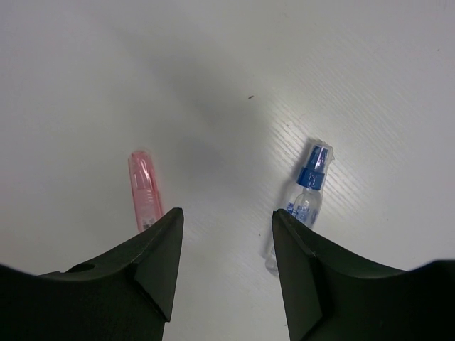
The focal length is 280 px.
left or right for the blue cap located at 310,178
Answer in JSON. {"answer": "right"}
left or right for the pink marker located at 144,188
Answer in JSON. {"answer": "left"}
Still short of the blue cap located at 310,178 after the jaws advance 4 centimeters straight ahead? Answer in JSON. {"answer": true}
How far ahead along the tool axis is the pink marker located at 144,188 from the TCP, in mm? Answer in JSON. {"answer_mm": 89}
